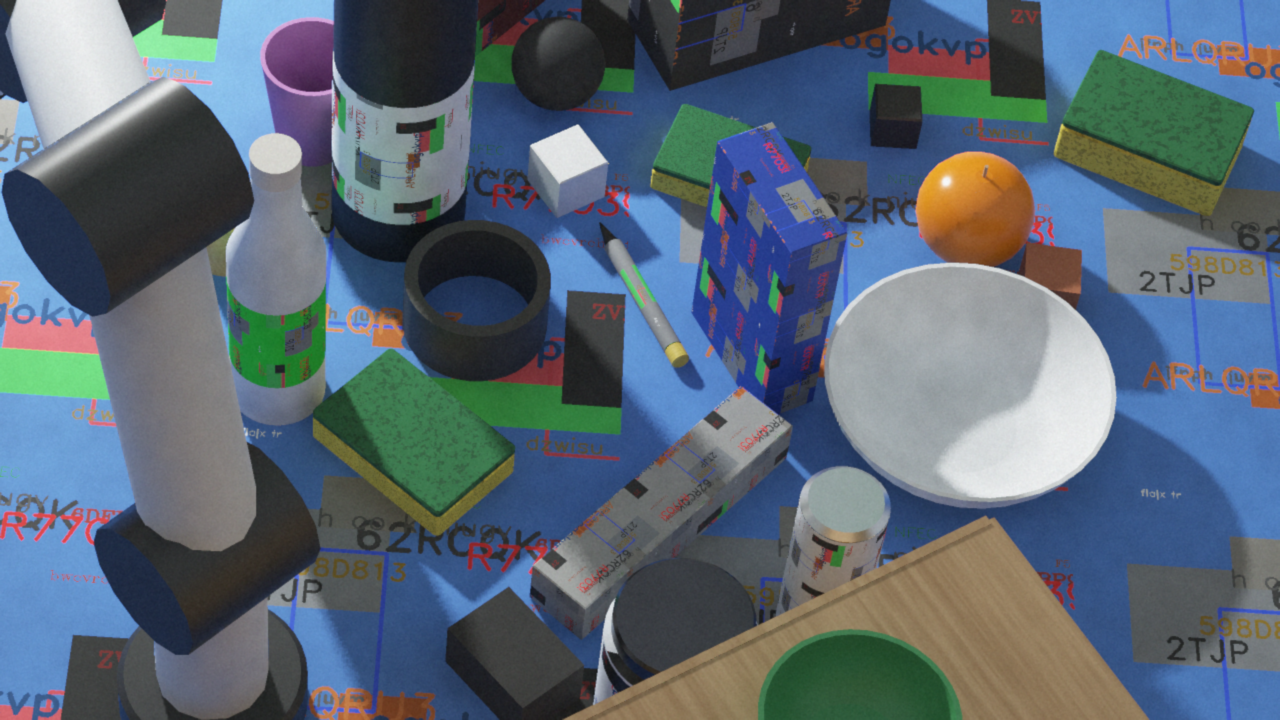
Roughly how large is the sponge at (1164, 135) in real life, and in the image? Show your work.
Actual size ≈ 11.6 cm
Opposite edges: (1072, 100), (1234, 163)
Size in the image = √((1234 - 1072)² + (163 - 100)²) = 174 px
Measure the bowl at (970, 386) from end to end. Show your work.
Actual size ≈ 18.3 cm
Opposite edges: (837, 320), (1097, 450)
Size in the image = √((1097 - 837)² + (450 - 320)²) = 291 px
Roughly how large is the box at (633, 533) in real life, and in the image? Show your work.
Actual size ≈ 19.5 cm
Opposite edges: (547, 611), (772, 411)
Size in the image = √((772 - 547)² + (611 - 411)²) = 301 px
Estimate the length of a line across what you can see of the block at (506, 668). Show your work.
Actual size ≈ 5.8 cm
Opposite edges: (478, 695), (549, 629)
Size in the image = √((549 - 478)² + (695 - 629)²) = 97 px
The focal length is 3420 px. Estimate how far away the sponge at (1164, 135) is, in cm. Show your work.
Distance = focal length × actual size / size in the image = 3420 × 11.6 / 174 = 228.0 cm
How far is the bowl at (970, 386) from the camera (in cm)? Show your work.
Distance = focal length × actual size / size in the image = 3420 × 18.3 / 291 = 215.1 cm
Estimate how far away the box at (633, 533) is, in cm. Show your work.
Distance = focal length × actual size / size in the image = 3420 × 19.5 / 301 = 221.6 cm
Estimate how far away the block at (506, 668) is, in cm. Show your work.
Distance = focal length × actual size / size in the image = 3420 × 5.8 / 97 = 204.5 cm
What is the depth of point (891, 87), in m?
2.306
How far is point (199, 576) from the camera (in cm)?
183.6
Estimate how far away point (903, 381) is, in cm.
219.4
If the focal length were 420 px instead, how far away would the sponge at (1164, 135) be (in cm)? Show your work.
Distance = focal length × actual size / size in the image = 420 × 11.6 / 174 = 28.0 cm
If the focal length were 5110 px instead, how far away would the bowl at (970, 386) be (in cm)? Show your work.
Distance = focal length × actual size / size in the image = 5110 × 18.3 / 291 = 321.4 cm
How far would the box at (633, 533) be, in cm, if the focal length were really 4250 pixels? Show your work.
Distance = focal length × actual size / size in the image = 4250 × 19.5 / 301 = 275.3 cm
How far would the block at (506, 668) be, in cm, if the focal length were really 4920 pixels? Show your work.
Distance = focal length × actual size / size in the image = 4920 × 5.8 / 97 = 294.2 cm
